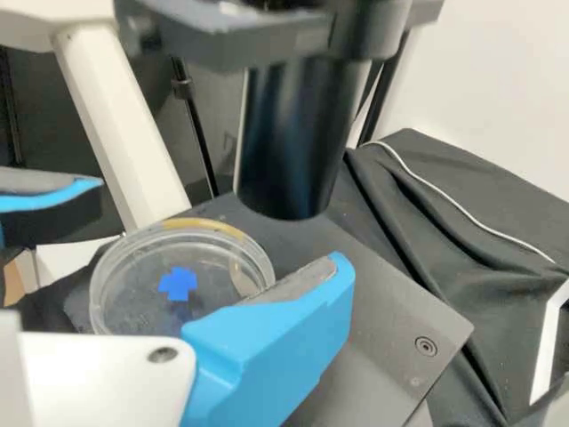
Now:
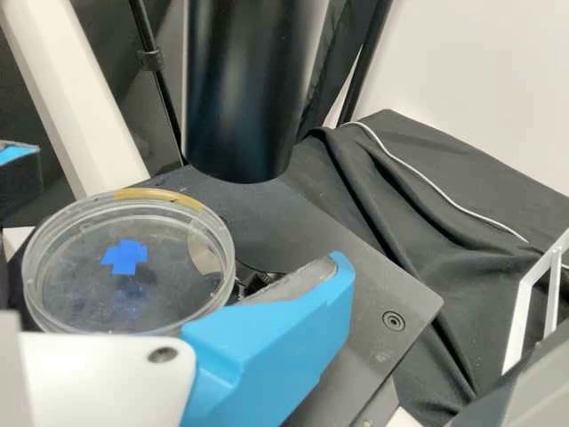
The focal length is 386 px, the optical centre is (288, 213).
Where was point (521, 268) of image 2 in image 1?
[548, 289]
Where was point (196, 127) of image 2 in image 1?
[248, 171]
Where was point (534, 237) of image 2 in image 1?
[562, 258]
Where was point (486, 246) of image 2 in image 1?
[512, 267]
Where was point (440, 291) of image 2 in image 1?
[467, 314]
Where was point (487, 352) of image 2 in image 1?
[515, 375]
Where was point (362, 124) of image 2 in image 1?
[383, 144]
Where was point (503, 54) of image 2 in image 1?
[524, 75]
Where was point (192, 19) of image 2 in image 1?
[251, 82]
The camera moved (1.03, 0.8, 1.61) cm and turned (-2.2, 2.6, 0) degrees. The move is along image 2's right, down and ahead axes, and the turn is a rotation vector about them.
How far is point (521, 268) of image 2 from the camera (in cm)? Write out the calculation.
Match in image 1: (548, 289)
Lens distortion: small
Without the rotation = (548, 289) rotated by (2.2, -2.6, 0) degrees = (522, 272)
Shift in y = 272 - 268 = 4 px, too small to triangulate
Depth by eye ≈ 55.3 cm
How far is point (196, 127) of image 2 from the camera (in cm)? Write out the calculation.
Match in image 1: (248, 171)
Lens distortion: small
Without the rotation = (248, 171) rotated by (2.2, -2.6, 0) degrees = (230, 156)
Shift in x = 230 - 196 = 34 px
Pixels from centre = 230 - 288 = -58 px
Depth = (focal length × move right - pixels from centre × move ahead) / shift = (386 × 1.03 - (-58) × 1.61) / 34 = (397.58 - (-93.38)) / 34 = 490.96 / 34 = 14.4 cm
